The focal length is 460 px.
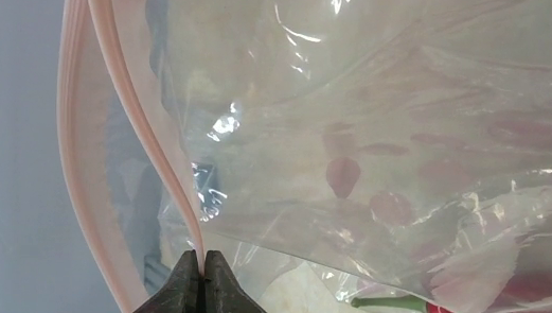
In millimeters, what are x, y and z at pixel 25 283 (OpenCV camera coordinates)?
(-404, 204, 680)

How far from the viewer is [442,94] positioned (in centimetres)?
35.7

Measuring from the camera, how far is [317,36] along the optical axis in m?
0.47

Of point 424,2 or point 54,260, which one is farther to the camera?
point 54,260

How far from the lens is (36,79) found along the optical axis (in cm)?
67.0

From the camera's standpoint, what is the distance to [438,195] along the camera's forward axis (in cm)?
35.4

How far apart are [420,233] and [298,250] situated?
5.72 inches

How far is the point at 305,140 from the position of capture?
0.47 m

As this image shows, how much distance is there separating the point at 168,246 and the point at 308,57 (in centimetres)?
42.7

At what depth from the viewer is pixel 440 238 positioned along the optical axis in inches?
13.52

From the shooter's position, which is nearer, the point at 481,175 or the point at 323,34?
the point at 481,175

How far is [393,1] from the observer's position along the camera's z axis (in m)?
0.40

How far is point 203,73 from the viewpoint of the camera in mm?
594

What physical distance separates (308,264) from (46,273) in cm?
47.8

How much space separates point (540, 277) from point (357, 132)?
183mm

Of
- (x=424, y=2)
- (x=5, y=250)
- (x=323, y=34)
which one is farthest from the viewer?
(x=5, y=250)

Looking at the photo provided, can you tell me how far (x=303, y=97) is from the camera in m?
0.47

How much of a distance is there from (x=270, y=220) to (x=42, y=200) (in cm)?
41.5

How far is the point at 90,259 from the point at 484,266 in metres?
0.64

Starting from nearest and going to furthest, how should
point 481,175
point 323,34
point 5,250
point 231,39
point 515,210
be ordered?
point 515,210 → point 481,175 → point 323,34 → point 231,39 → point 5,250

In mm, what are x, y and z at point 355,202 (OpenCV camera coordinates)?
(69, 41, 416)

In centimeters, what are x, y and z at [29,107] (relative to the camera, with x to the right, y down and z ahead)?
(-37.8, -7.6, 66.7)
